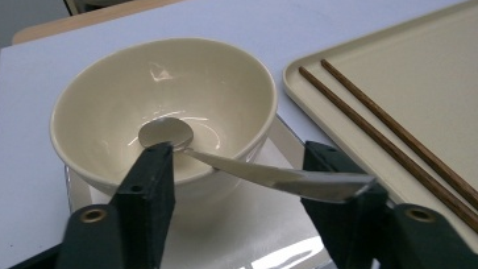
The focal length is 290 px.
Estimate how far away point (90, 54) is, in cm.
31.7
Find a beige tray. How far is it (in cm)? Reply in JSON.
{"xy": [418, 65], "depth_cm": 26.2}
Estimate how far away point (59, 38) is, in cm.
34.4
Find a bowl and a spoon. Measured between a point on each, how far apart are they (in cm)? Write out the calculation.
Bowl: pixel (192, 79), depth ≈ 20.5 cm
Spoon: pixel (331, 187), depth ≈ 6.9 cm
Gap across the image ≈ 7.2 cm
Depth gap = 20.5 - 6.9 = 13.6 cm
Total distance = √(gap across the image² + depth gap²) = √(7.2² + 13.6²) = 15.4 cm
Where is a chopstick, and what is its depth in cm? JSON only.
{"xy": [451, 201], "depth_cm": 17.0}
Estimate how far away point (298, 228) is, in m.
0.170
